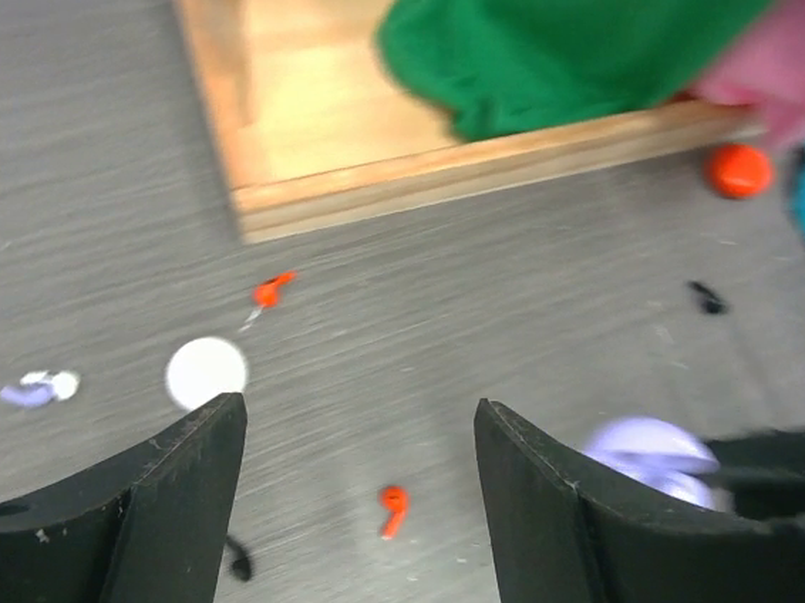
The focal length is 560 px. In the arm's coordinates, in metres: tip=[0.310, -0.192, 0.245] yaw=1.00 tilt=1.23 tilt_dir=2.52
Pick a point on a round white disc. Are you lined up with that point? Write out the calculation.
Round white disc: at (209, 369)
Spot straight below the gripper: (312, 484)
Offset right in the image ≈ -0.069 m
Offset up in the image ≈ 0.069 m
Image right, in the arm's axes = (cos(yaw), sin(yaw)) = (cos(1.00), sin(1.00)) = (0.540, 0.841)
Image up, in the arm's axes = (-sin(yaw), cos(yaw)) = (-0.841, 0.540)
Move = offset right · image right + offset up · image up = -0.069 · (0.540, 0.841) + 0.069 · (-0.841, 0.540) = (-0.095, -0.021) m
Target = tip + move = (0.310, -0.192) + (-0.095, -0.021) = (0.215, -0.213) m
Distance to move = √((-0.095)² + (-0.021)²) = 0.097 m
Lined up (within 0.02 m)? 0.097 ≥ 0.02, so no
